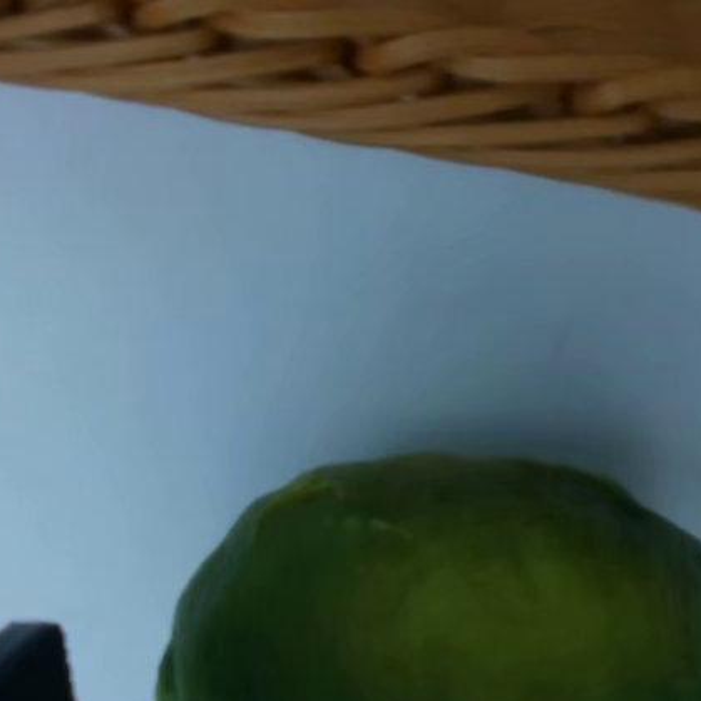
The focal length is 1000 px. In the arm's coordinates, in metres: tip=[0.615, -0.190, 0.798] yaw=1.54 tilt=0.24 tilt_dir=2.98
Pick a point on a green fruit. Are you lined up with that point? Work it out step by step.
Green fruit: at (450, 634)
Where the gripper would land: (470, 626)
Gap right in the image ~ -0.003 m
Gap up in the image ~ -0.001 m
Image right, in the arm's axes = (cos(yaw), sin(yaw)) = (cos(1.54), sin(1.54)) = (0.031, 1.000)
Image up, in the arm's axes = (-sin(yaw), cos(yaw)) = (-1.000, 0.031)
Move = gap right * image right + gap up * image up = -0.003 * (0.031, 1.000) + (-0.001) * (-1.000, 0.031) = (0.001, -0.003) m
New position = tip + move = (0.615, -0.190) + (0.001, -0.003) = (0.616, -0.193) m
Distance to move = sqrt(0.001**2 + (-0.003)**2) = 0.003 m
Lined up (within 0.02 m)? 0.003 < 0.02, so yes
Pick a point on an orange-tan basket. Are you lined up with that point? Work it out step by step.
Orange-tan basket: at (457, 84)
Where the gripper would land: (470, 626)
Gap right in the image ~ -0.001 m
Gap up in the image ~ 0.069 m
Image right, in the arm's axes = (cos(yaw), sin(yaw)) = (cos(1.54), sin(1.54)) = (0.031, 1.000)
Image up, in the arm's axes = (-sin(yaw), cos(yaw)) = (-1.000, 0.031)
Move = gap right * image right + gap up * image up = -0.001 * (0.031, 1.000) + 0.069 * (-1.000, 0.031) = (-0.069, 0.001) m
New position = tip + move = (0.615, -0.190) + (-0.069, 0.001) = (0.546, -0.189) m
Distance to move = sqrt((-0.069)**2 + 0.001**2) = 0.069 m
Lined up (within 0.02 m)? 0.069 >= 0.02, so no
